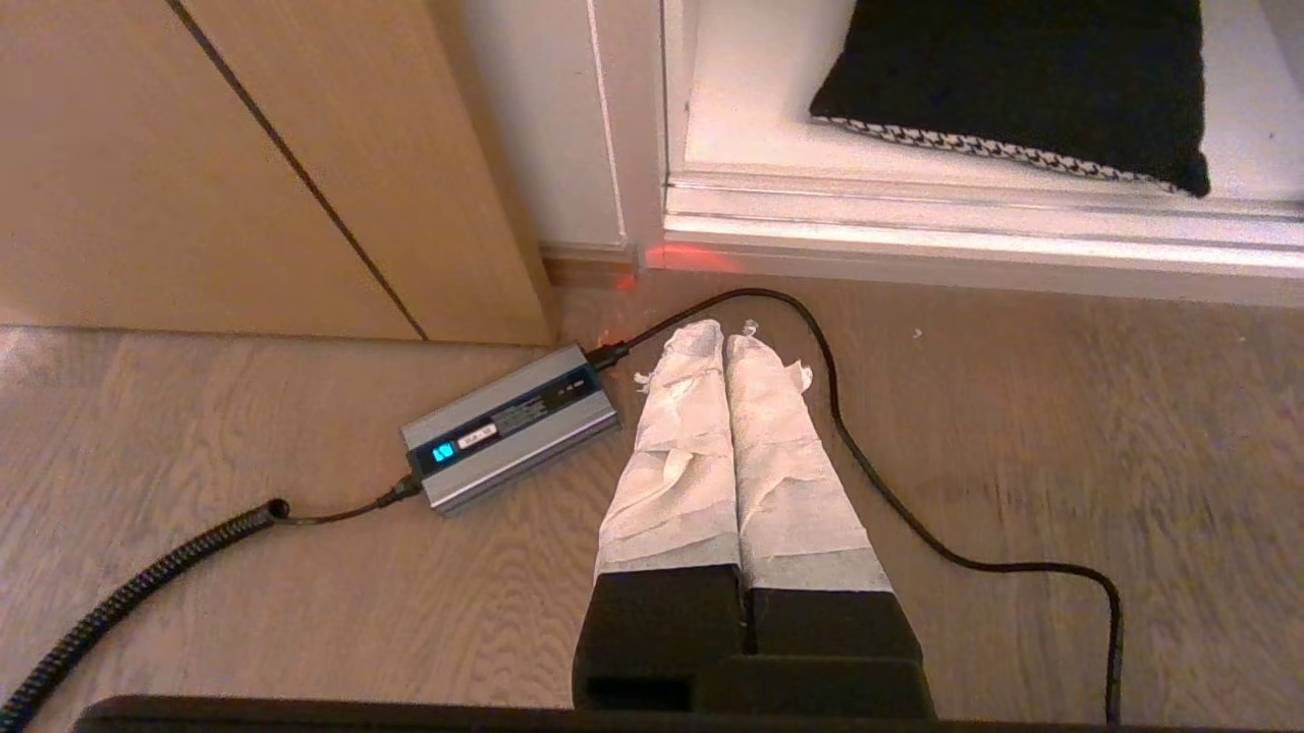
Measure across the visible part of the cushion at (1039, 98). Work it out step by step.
Physical size ≈ 44.7 cm
Edge pixels: (814, 98), (1203, 98)
Size in pixels = 1203 - 814 = 389 px
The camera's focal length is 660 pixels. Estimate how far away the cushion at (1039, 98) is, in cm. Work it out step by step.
Distance from the camera = focal length × physical size / size in pixels = 660 × 44.7 / 389 = 75.8 cm
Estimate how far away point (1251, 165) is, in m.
0.826
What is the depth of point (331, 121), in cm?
49.9
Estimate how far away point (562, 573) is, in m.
0.728
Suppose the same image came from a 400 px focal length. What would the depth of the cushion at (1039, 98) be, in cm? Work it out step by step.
Distance from the camera = focal length × physical size / size in pixels = 400 × 44.7 / 389 = 46.0 cm
